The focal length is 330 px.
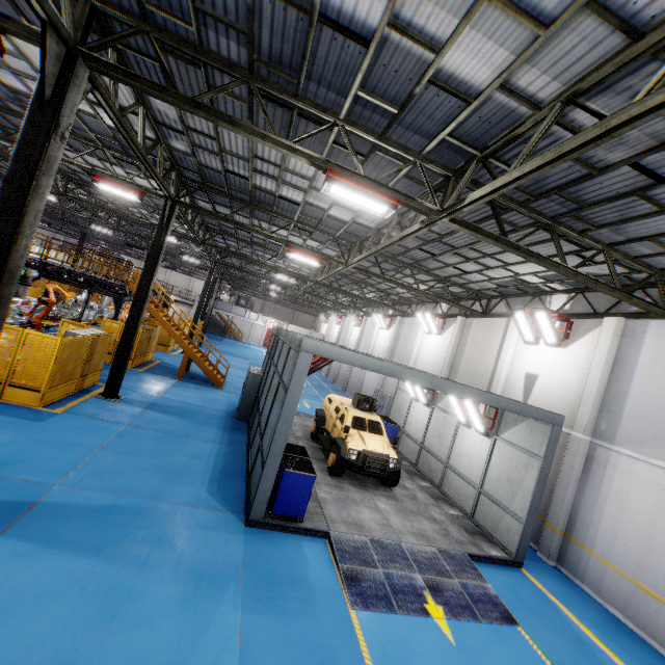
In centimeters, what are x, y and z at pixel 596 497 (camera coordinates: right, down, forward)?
(777, 484, 977)

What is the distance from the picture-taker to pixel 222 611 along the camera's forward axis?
531 cm

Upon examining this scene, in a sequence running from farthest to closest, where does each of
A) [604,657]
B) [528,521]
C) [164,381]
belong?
[164,381] → [528,521] → [604,657]

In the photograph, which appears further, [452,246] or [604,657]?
[452,246]

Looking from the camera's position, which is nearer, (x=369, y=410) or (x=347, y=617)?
(x=347, y=617)

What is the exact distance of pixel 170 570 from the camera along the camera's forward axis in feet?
19.0

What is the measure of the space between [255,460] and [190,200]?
12.4m

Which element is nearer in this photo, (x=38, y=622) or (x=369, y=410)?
(x=38, y=622)

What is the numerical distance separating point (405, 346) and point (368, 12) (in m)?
20.6

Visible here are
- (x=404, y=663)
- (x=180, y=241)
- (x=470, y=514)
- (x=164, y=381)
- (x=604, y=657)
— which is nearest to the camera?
(x=404, y=663)

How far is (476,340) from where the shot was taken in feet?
55.4

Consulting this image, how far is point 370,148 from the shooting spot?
25.3 ft

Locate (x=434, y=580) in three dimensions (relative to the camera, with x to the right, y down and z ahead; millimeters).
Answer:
(2340, 5666, 7602)

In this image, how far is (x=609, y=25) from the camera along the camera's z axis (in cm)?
388

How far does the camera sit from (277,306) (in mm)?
59344

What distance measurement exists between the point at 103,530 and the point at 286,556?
11.7 feet

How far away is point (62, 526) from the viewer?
6027mm

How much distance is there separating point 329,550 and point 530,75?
9.69 meters

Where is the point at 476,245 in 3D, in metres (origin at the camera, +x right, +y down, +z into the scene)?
(4.91, -2.96, 11.34)

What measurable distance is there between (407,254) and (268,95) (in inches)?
348

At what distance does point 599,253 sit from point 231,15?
9.66m

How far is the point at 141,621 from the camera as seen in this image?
4758 mm

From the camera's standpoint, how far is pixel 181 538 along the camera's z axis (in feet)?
21.7
